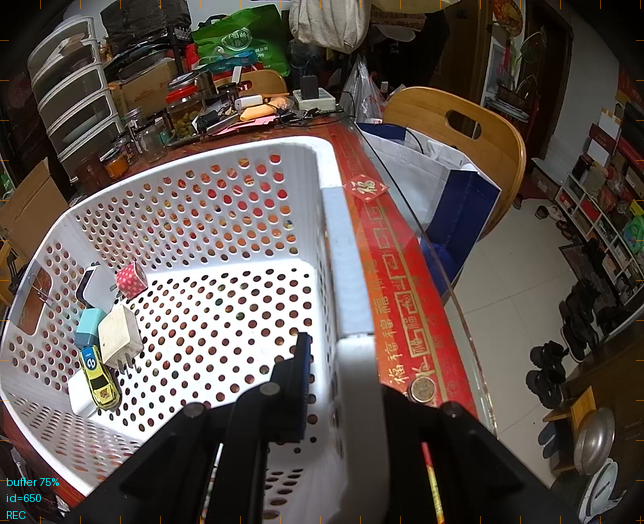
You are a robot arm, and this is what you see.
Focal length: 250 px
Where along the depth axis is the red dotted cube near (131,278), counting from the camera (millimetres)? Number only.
207
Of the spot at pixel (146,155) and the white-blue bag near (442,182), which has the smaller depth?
white-blue bag near (442,182)
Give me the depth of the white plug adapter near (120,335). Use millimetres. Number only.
171
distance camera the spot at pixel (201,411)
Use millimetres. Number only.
65
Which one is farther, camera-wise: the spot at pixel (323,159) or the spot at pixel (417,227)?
spot at pixel (417,227)
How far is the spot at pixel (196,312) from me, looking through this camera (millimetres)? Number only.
208
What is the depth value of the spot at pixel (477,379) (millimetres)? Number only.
170
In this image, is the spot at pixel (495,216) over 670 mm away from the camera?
No
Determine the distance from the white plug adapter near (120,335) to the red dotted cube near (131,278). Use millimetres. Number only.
65
